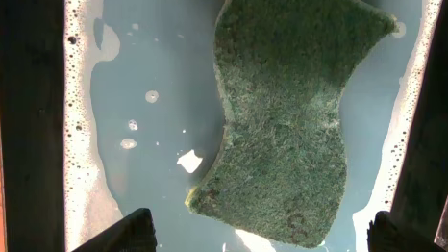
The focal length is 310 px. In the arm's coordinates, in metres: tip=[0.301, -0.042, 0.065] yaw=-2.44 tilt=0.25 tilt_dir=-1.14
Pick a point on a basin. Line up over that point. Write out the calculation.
Basin: at (25, 115)
Spot straight below the gripper: (254, 168)
Offset right in the image ≈ -0.094 m
Offset up in the image ≈ 0.025 m
Image right, in the arm's axes = (cos(yaw), sin(yaw)) = (cos(-2.44), sin(-2.44)) = (-0.764, -0.645)
Image up, in the arm's axes = (-sin(yaw), cos(yaw)) = (0.645, -0.764)
Move = offset right × image right + offset up × image up = -0.094 × (-0.764, -0.645) + 0.025 × (0.645, -0.764) = (0.088, 0.042) m
Target = tip + move = (0.301, -0.042) + (0.088, 0.042) = (0.389, 0.000) m
Length of the move = √(0.088² + 0.042²) = 0.098 m
Lined up to begin with (within 0.02 m)? 0.098 ≥ 0.02, so no
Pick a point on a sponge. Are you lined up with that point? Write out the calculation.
Sponge: at (285, 107)
Spot straight below the gripper: (254, 168)
Offset right in the image ≈ 0.013 m
Offset up in the image ≈ 0.028 m
Image right, in the arm's axes = (cos(yaw), sin(yaw)) = (cos(-2.44), sin(-2.44)) = (-0.764, -0.645)
Image up, in the arm's axes = (-sin(yaw), cos(yaw)) = (0.645, -0.764)
Move = offset right × image right + offset up × image up = 0.013 × (-0.764, -0.645) + 0.028 × (0.645, -0.764) = (0.008, -0.030) m
Target = tip + move = (0.301, -0.042) + (0.008, -0.030) = (0.309, -0.072) m
Length of the move = √(0.008² + (-0.030)²) = 0.031 m
Lined up (within 0.02 m)? 0.031 ≥ 0.02, so no
